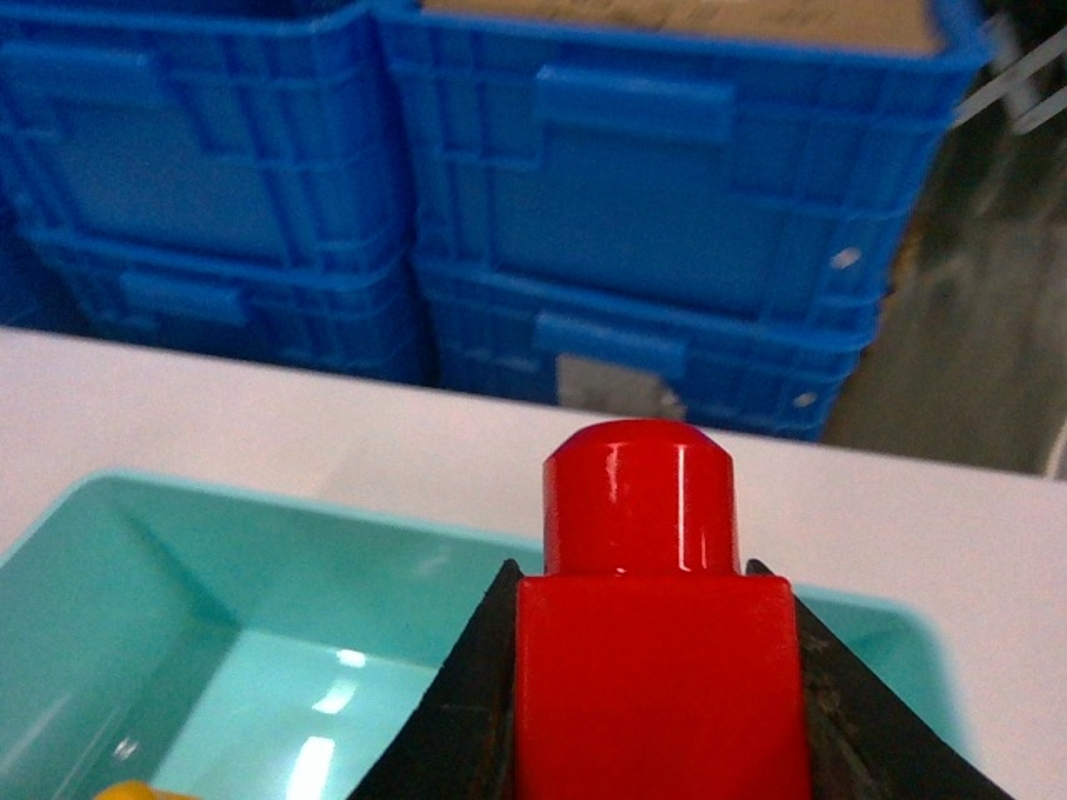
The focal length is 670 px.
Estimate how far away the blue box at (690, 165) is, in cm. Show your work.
Actual size ≈ 29.7 cm
Edges: (414, 165), (927, 165)
Size in pixels = 927 - 414 = 513 px
Distance = focal length · actual size / size in pixels = 670 · 29.7 / 513 = 38.8 cm
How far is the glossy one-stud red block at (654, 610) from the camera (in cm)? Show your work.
Actual size ≈ 3.1 cm
Edges: (517, 610), (792, 610)
Size in pixels = 792 - 517 = 275 px
Distance = focal length · actual size / size in pixels = 670 · 3.1 / 275 = 7.6 cm
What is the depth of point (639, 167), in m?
0.377
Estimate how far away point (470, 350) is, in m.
0.521
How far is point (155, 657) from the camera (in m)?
0.299
